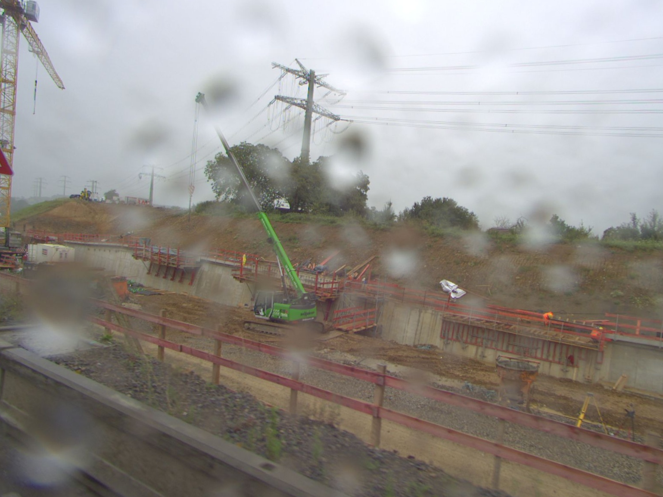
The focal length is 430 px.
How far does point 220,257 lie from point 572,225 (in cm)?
3865

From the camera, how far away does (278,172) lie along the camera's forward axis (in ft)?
249

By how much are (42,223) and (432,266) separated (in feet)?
109

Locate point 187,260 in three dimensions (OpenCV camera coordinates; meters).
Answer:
(-16.24, 1.31, 49.14)

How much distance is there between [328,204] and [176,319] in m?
45.7

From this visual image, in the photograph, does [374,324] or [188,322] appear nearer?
[188,322]

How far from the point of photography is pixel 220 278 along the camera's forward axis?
46.4 meters

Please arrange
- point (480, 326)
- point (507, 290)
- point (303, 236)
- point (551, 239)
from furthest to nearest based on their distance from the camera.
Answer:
point (303, 236), point (551, 239), point (507, 290), point (480, 326)

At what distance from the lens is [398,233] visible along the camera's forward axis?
4538 cm

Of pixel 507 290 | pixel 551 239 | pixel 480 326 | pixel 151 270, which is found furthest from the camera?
pixel 151 270

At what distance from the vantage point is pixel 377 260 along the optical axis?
40720 mm

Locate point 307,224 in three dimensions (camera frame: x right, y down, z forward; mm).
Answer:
(-2951, -2900, 53845)

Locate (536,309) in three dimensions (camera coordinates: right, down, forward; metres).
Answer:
(14.35, 4.10, 28.89)

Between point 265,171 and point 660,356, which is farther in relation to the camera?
point 265,171

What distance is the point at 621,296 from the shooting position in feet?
91.1

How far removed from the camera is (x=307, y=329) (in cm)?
2923

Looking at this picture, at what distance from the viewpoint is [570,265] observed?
32086 mm

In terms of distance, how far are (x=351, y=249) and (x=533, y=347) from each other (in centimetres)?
2187

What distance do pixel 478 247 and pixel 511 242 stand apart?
9.46 ft

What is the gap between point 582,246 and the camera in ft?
110

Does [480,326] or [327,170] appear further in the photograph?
[327,170]

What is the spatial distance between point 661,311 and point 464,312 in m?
12.3

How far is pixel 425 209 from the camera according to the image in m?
68.7
